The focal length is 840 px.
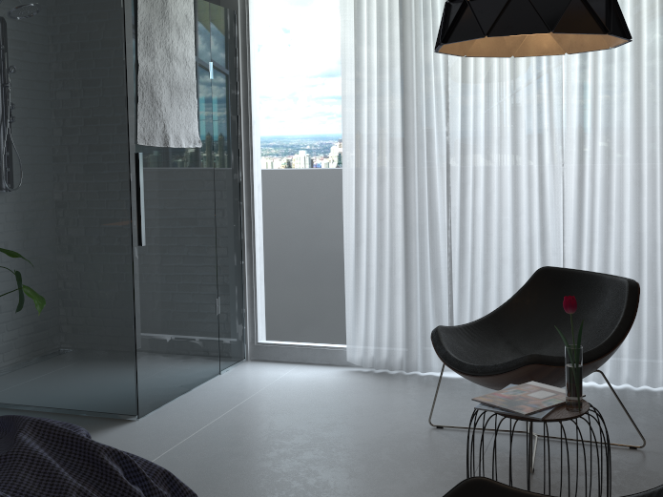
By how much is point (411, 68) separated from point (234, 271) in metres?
1.57

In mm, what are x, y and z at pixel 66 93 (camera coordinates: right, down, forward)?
(-1264, -742, 4014)

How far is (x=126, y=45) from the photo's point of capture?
12.7 feet

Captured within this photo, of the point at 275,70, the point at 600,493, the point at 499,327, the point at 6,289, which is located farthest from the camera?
the point at 275,70

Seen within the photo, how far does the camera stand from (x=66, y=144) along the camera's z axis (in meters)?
4.05

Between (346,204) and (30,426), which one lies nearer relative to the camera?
(30,426)

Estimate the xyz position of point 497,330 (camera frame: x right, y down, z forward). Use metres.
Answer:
(0.77, 0.38, 3.93)

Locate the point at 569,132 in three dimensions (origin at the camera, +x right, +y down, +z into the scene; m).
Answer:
(1.24, -0.61, 4.33)

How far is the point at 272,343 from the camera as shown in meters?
5.14

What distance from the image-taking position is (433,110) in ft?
15.1

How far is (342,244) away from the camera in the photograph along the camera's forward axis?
4.96 meters

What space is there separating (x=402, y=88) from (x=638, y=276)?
1583mm

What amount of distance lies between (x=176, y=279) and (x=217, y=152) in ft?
2.72

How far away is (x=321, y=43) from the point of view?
16.0ft

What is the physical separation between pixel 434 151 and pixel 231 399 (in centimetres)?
171

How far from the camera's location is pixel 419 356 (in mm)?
4769

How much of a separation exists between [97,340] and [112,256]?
1.38 feet

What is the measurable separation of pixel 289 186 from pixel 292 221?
8.4 inches

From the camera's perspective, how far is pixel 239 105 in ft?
16.4

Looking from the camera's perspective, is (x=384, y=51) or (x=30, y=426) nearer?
(x=30, y=426)

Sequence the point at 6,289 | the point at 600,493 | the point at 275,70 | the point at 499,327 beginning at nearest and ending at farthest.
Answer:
the point at 600,493
the point at 499,327
the point at 6,289
the point at 275,70

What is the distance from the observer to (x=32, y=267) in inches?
165

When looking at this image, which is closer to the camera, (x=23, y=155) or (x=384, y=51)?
(x=23, y=155)
